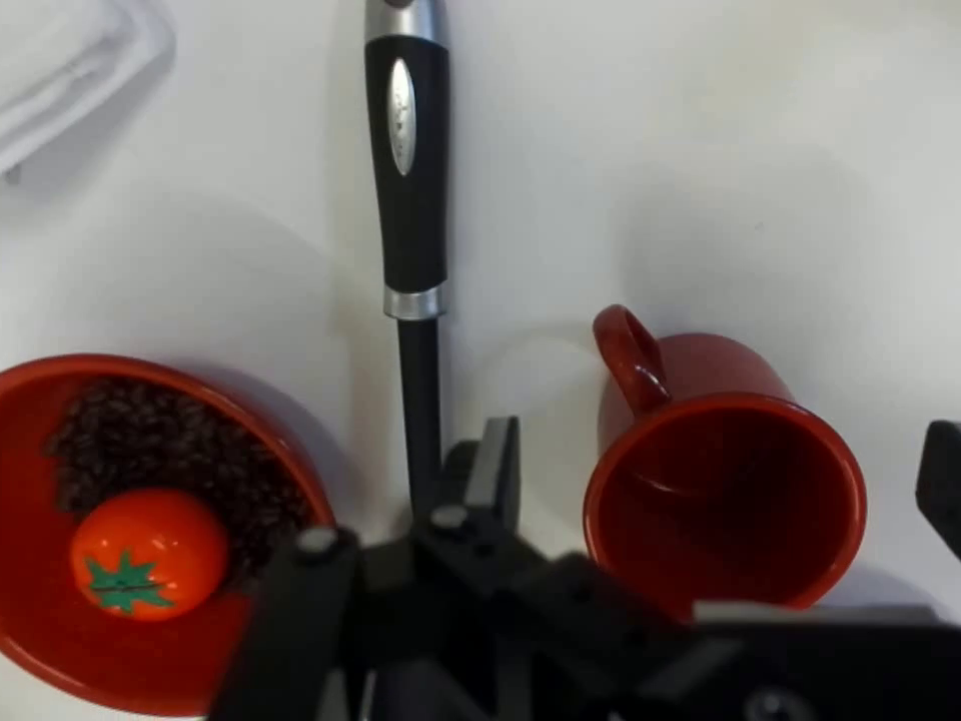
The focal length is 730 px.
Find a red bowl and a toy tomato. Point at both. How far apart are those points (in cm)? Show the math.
Red bowl: at (140, 667), depth ≈ 30.2 cm
Toy tomato: at (149, 542), depth ≈ 30.2 cm
Difference in the image plane ≈ 5.2 cm
Depth difference = 30.2 - 30.2 = 0.0 cm
Distance = √(difference in the image plane² + depth difference²) = √(5.2² + 0.0²) = 5.2 cm
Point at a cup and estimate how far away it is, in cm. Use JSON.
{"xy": [723, 502], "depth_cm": 30.7}
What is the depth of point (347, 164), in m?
0.296
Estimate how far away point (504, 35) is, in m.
0.279
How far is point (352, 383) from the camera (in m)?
0.328
